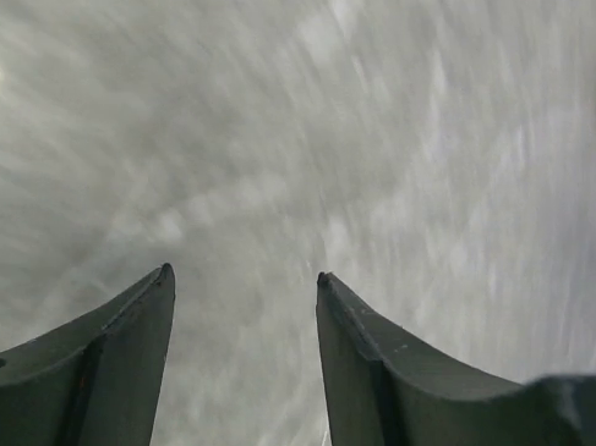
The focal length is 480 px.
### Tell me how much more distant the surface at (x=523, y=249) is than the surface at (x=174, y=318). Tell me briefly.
Looks like 23.7 cm.

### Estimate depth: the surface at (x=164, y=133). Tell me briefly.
Depth: 28.7 cm.

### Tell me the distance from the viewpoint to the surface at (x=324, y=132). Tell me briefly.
I'd say 35.8 cm.

